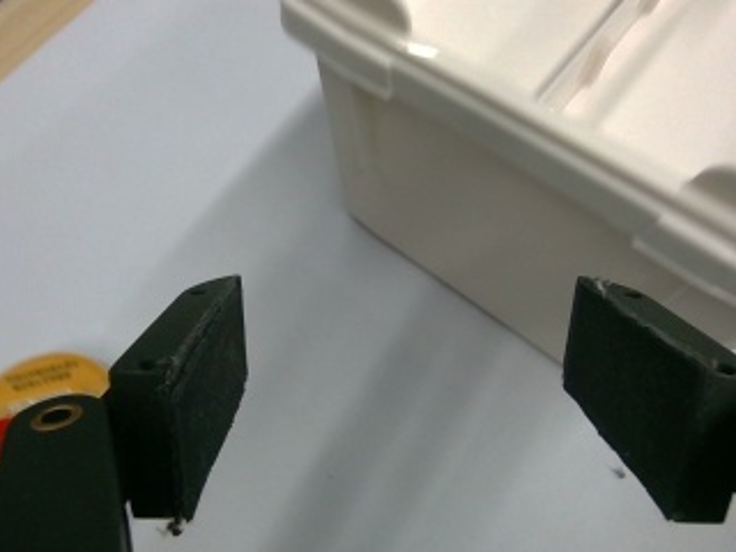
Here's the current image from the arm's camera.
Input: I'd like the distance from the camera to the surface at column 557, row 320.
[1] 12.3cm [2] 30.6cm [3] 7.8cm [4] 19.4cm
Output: [4] 19.4cm
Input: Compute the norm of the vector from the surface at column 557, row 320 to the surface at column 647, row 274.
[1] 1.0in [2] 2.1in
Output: [2] 2.1in
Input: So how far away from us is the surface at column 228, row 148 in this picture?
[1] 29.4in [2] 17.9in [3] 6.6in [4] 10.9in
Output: [4] 10.9in
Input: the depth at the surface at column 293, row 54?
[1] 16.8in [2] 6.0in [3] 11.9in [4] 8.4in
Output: [3] 11.9in
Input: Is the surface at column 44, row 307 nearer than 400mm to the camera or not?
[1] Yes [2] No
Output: [1] Yes
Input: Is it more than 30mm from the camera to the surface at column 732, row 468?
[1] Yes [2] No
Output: [1] Yes
